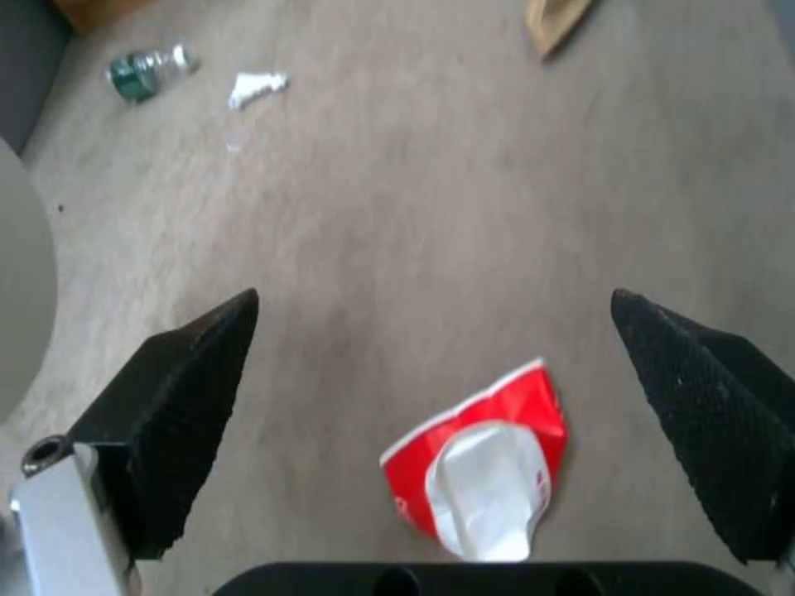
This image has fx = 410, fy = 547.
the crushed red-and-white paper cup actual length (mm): 133
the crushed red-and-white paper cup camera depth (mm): 301
